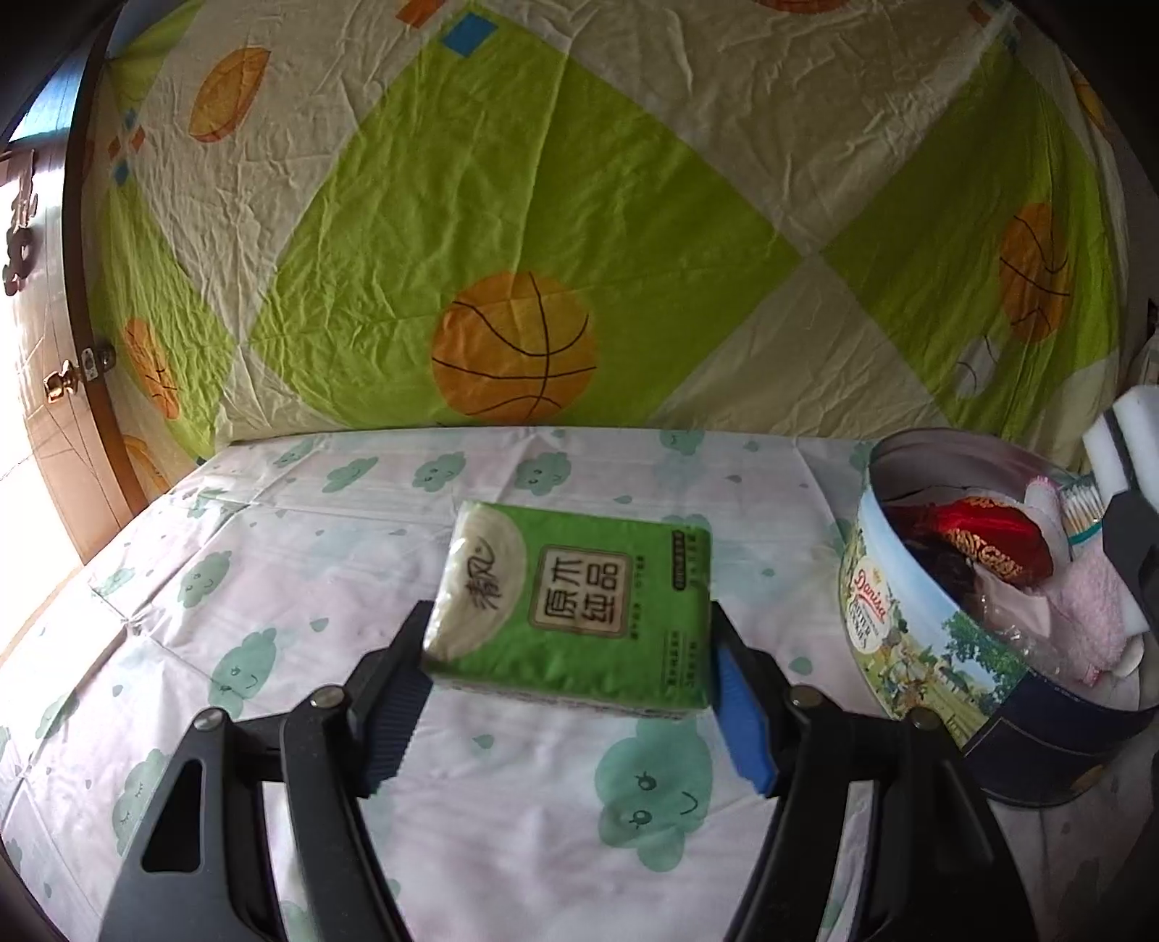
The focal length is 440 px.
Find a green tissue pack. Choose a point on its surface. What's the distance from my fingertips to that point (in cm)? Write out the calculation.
Where the fingertips would meet: pixel (565, 610), depth ≈ 13.1 cm
Green tissue pack: pixel (553, 606), depth ≈ 9.9 cm
Ahead = object depth − fingertip depth = 9.9 − 13.1 = -3.2 cm
Right of the fingertips ≈ -0.3 cm
Down from the fingertips ≈ -0.9 cm
Distance = √(ahead² + right² + down²) = √((-3.2)² + (-0.3)² + (-0.9)²) = 3.3 cm
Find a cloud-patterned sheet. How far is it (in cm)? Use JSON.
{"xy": [521, 819], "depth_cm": 13.1}
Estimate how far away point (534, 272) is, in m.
0.315
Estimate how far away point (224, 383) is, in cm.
41.5
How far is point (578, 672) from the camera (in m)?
0.091
